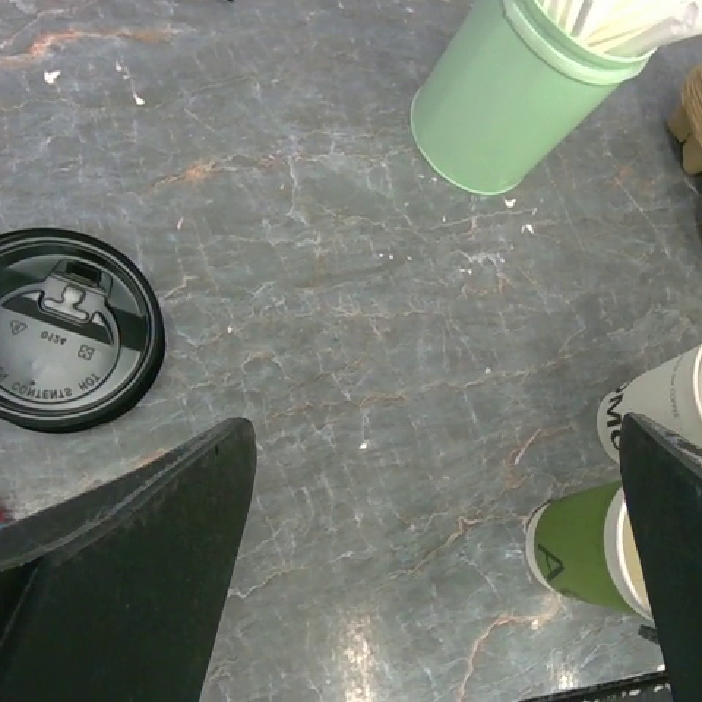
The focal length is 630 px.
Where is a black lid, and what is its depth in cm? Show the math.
Location: (47, 348)
Edges: (11, 422), (86, 236)
Span in pixels = sqrt((86 - 11)**2 + (422 - 236)**2) = 201 px
Actual span ~ 9.3 cm
Depth = focal length * actual span / span in pixels = 630 * 9.3 / 201 = 29.1 cm
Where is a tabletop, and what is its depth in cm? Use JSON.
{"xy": [326, 293], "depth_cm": 41.1}
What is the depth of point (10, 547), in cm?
7.7
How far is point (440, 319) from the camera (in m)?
0.442
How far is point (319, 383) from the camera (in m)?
0.392
